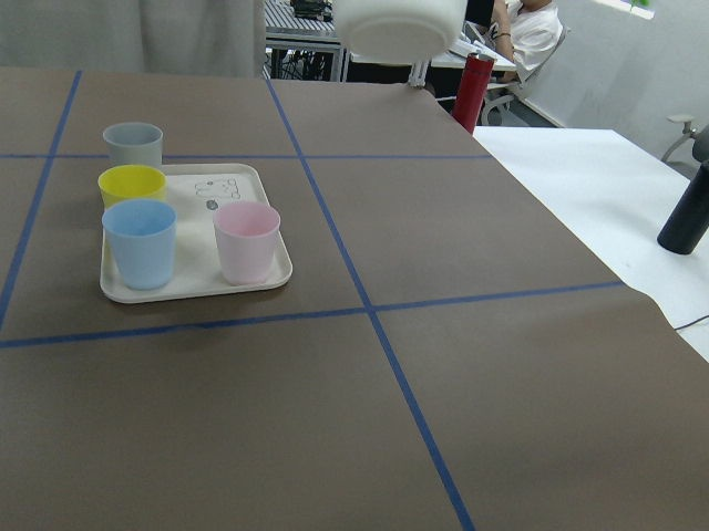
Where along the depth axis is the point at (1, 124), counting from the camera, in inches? 33.6
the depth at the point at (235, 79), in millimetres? 1178
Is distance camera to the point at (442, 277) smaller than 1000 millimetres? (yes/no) Yes
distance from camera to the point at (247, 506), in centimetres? 41.4
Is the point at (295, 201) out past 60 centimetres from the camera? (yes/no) Yes
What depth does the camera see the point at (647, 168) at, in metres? 1.380
